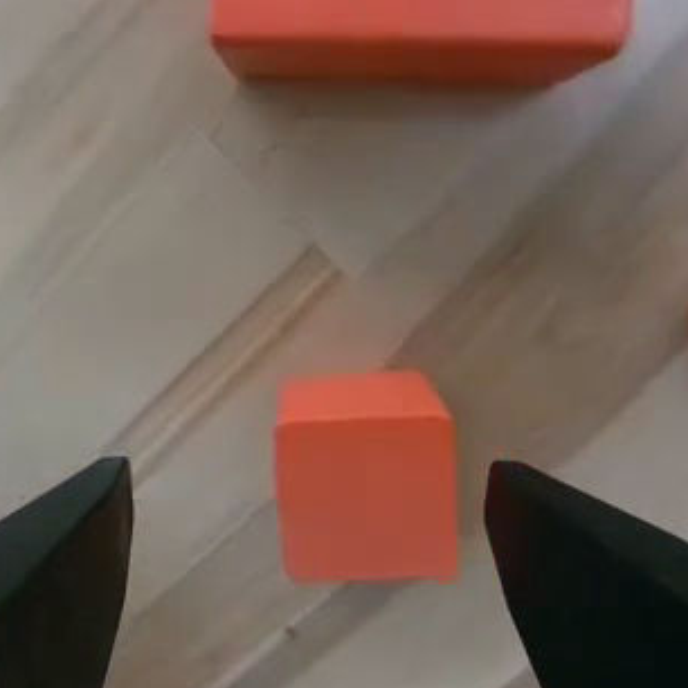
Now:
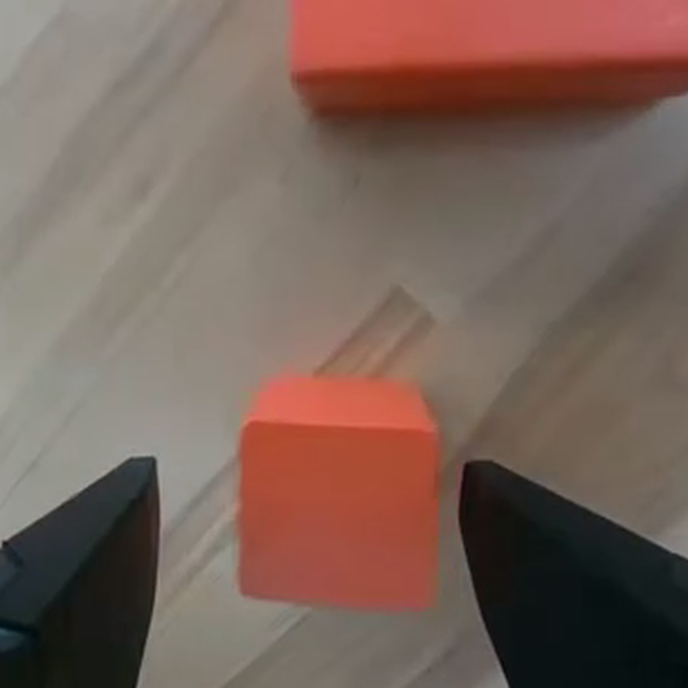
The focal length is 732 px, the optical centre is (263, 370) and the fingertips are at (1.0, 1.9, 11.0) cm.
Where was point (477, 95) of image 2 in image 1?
[386, 71]
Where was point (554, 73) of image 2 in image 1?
[445, 51]
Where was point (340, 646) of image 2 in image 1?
[252, 573]
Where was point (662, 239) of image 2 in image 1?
[548, 212]
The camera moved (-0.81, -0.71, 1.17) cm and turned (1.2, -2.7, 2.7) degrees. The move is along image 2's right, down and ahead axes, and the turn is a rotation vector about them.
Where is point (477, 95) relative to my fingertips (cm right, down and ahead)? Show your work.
Same point in image 1: (386, 71)
Lens distortion: small
Without the rotation = (386, 71) rotated by (-1.2, 2.7, -2.7) degrees = (407, 80)
Disparity in x = 407 - 477 = -70 px
Pixels from centre = 407 - 263 = 144 px
Depth = (focal length × move right - pixels from centre × move ahead) / disparity = (732 × (-0.81) - 144 × 1.17) / (-70) = (-592.92 - 168.48) / (-70) = -761.4 / (-70) = 10.9 cm
Right of the camera = (x - centre x) × depth / focal length = (477 - 263) × 10.9 / 732 = 3.2 cm
Down from the camera = (y - centre y) × depth / focal length = (95 - 370) × 10.9 / 732 = -4.1 cm
Offset = (right, down, depth) - fingertips = (3.2, -4.1, 10.9) - (1.0, 1.9, 11.0) = (2.2, -6.0, -0.1) cm
Between the fingers? no
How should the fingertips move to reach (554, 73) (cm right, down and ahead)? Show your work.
Same point in image 1: (445, 51)
Lens distortion: small
Without the rotation = (445, 51) rotated by (-1.2, 2.7, -2.7) degrees = (465, 56)
Disparity in x = 465 - 554 = -89 px
Pixels from centre = 465 - 263 = 202 px
Depth = (focal length × move right - pixels from centre × move ahead) / disparity = (732 × (-0.81) - 202 × 1.17) / (-89) = (-592.92 - 236.34) / (-89) = -829.26 / (-89) = 9.3 cm
Right of the camera = (x - centre x) × depth / focal length = (554 - 263) × 9.3 / 732 = 3.7 cm
Down from the camera = (y - centre y) × depth / focal length = (73 - 370) × 9.3 / 732 = -3.8 cm
Offset = (right, down, depth) - fingertips = (3.7, -3.8, 9.3) - (1.0, 1.9, 11.0) = (2.7, -5.7, -1.7) cm
Between the fingers? no
